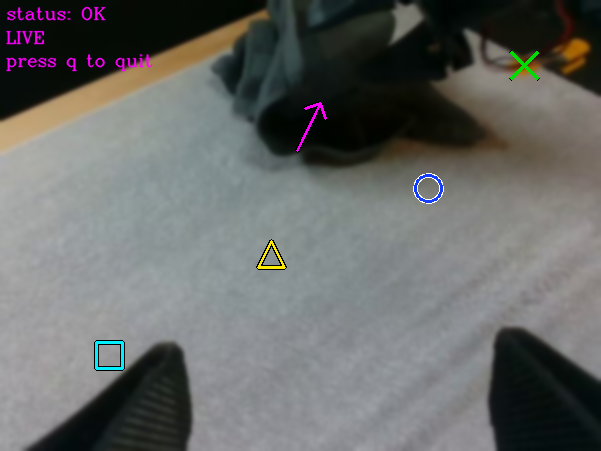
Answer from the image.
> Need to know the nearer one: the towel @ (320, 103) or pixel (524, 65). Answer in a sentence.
The towel @ (320, 103) is closer to the camera.
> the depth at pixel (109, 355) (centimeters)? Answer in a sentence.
It's roughly 46.3 centimeters from the lens.
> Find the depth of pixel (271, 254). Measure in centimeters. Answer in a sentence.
I'd estimate 52.9 centimeters.
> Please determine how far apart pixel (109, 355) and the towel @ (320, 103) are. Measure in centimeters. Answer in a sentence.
They're about 32.3 centimeters apart.
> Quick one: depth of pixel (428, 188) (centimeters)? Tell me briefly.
Roughly 58.6 centimeters.
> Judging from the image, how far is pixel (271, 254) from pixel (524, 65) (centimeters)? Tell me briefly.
Roughly 43.1 centimeters in a straight line.
